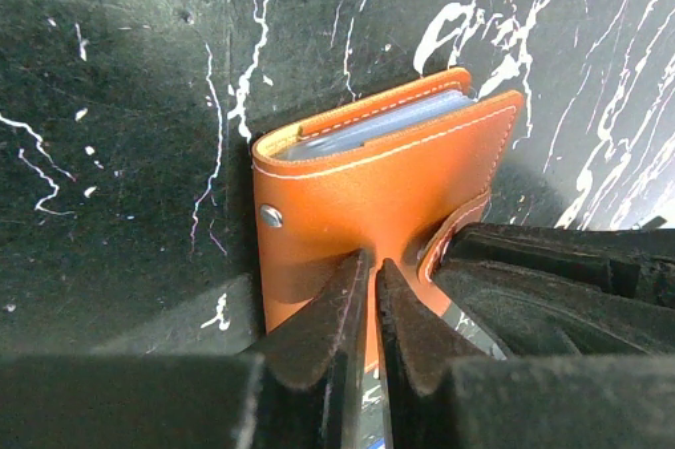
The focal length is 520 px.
> lateral offset of the holder at 372,174 from the gripper fingers? I need it in meters. Use a full sentence.
The horizontal offset in the image from the tool tip to the holder at 372,174 is 0.001 m to the right.
> Where along the depth axis is the holder at 372,174, counting from the camera? I need it in meters. Use a full sentence.
The holder at 372,174 lies at roughly 0.125 m from the camera.
